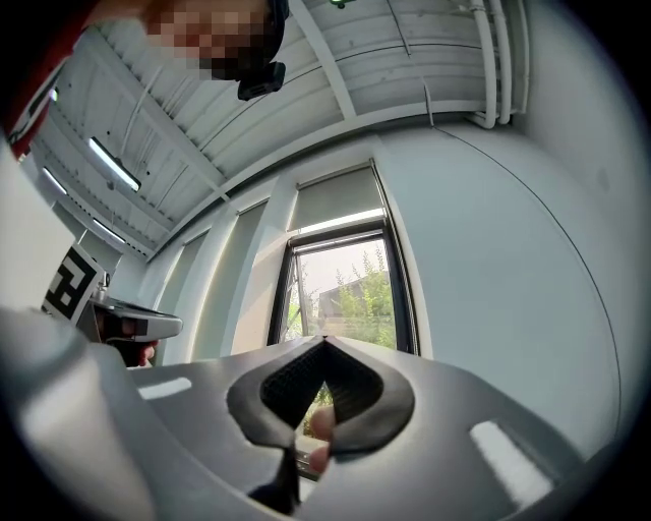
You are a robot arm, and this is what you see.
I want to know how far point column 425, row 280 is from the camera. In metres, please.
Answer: Approximately 0.42 m.
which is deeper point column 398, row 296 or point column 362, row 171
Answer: Point column 362, row 171.
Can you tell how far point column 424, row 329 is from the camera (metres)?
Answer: Approximately 0.41 m.
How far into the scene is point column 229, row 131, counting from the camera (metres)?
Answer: Approximately 1.18 m.
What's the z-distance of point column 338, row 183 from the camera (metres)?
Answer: Approximately 1.22 m.
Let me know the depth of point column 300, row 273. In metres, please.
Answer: Approximately 1.17 m.
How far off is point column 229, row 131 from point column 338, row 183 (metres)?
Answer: Approximately 1.31 m.
